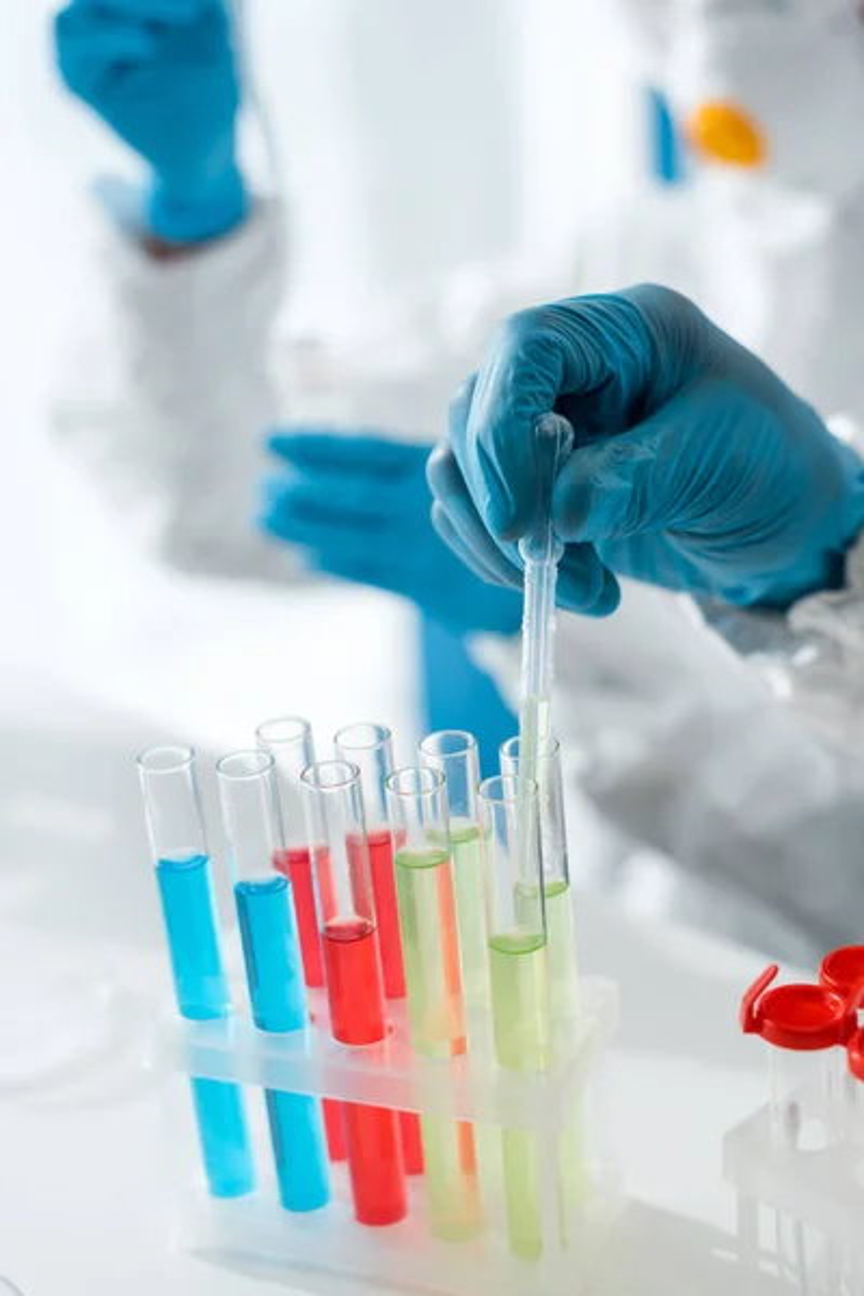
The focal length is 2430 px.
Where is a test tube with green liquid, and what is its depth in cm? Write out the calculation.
Position in the image: (558, 951)
Edge pixels: (541, 744), (567, 1236)
Span in pixels = sqrt((567 - 541)**2 + (1236 - 744)**2) = 493 px
Actual span ~ 12.1 cm
Distance = focal length * actual span / span in pixels = 2430 * 12.1 / 493 = 59.6 cm
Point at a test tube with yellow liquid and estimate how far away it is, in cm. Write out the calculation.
Position in the image: (517, 979)
Edge pixels: (508, 776), (525, 1256)
Span in pixels = sqrt((525 - 508)**2 + (1256 - 776)**2) = 480 px
Actual span ~ 11.5 cm
Distance = focal length * actual span / span in pixels = 2430 * 11.5 / 480 = 58.2 cm
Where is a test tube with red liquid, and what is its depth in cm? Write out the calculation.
Position in the image: (353, 977)
Edge pixels: (327, 761), (383, 1223)
Span in pixels = sqrt((383 - 327)**2 + (1223 - 761)**2) = 465 px
Actual span ~ 11.5 cm
Distance = focal length * actual span / span in pixels = 2430 * 11.5 / 465 = 60.1 cm
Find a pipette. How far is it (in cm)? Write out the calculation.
Position in the image: (541, 597)
Edge pixels: (528, 778), (554, 415)
Span in pixels = sqrt((554 - 528)**2 + (778 - 415)**2) = 364 px
Actual span ~ 8.9 cm
Distance = focal length * actual span / span in pixels = 2430 * 8.9 / 364 = 59.4 cm
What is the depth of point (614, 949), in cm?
73.3
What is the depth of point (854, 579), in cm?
75.0
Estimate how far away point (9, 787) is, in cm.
86.5
